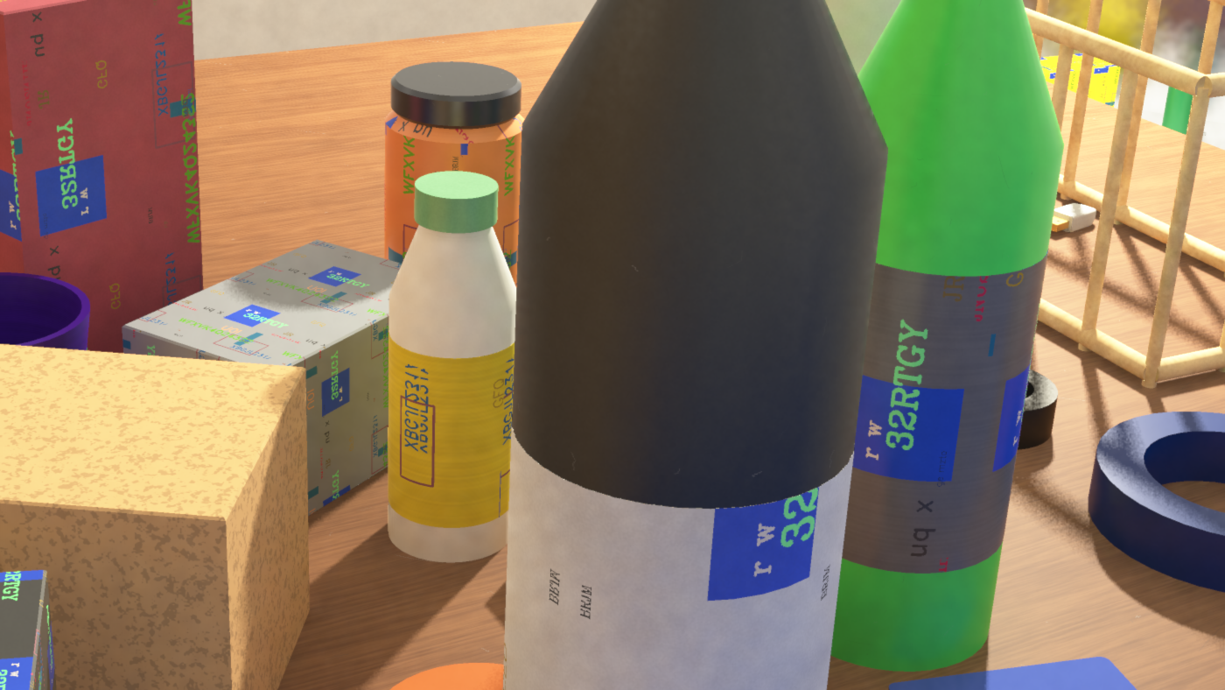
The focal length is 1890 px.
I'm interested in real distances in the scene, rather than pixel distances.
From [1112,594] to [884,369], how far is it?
6.53 inches

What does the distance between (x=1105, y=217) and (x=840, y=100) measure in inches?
20.04

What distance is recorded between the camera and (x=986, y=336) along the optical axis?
2.024 feet

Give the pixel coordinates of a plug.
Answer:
(1073, 217)

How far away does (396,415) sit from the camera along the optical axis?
70.4 cm

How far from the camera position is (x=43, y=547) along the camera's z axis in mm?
553

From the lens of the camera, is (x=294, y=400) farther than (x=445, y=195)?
No

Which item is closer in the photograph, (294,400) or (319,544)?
(294,400)

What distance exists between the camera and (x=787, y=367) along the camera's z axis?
0.437m

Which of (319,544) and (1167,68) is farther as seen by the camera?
(1167,68)

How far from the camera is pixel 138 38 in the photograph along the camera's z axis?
29.36 inches

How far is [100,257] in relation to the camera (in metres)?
0.764

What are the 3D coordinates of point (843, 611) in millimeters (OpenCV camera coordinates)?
(81, 93, 664)

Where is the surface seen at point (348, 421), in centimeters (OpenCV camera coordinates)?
(-10.5, 3.0, 75.1)

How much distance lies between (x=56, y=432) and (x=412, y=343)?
0.142 meters

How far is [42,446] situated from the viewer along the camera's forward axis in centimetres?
58.0

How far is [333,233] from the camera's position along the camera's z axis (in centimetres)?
102.7

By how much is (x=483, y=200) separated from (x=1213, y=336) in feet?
1.489
